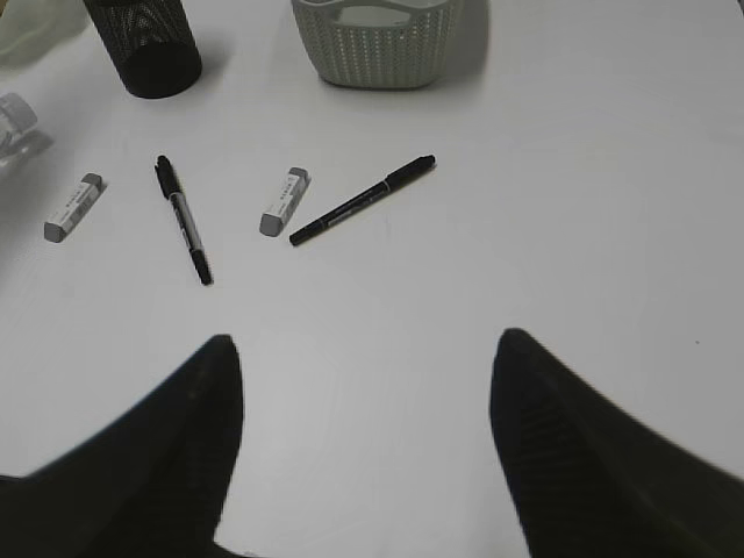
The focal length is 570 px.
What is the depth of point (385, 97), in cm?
52.2
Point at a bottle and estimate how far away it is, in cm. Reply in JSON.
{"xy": [19, 119], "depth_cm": 51.7}
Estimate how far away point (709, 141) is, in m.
0.467
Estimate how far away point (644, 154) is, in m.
0.463
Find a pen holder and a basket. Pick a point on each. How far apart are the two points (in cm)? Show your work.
Pen holder: at (145, 34), depth ≈ 49.8 cm
Basket: at (363, 43), depth ≈ 47.5 cm
Offset across the image ≈ 18.9 cm
Depth offset = 49.8 - 47.5 = 2.3 cm
Straight-line distance = sqrt(offset across the image^2 + depth offset^2) = sqrt(18.9^2 + 2.3^2) = 19.0 cm
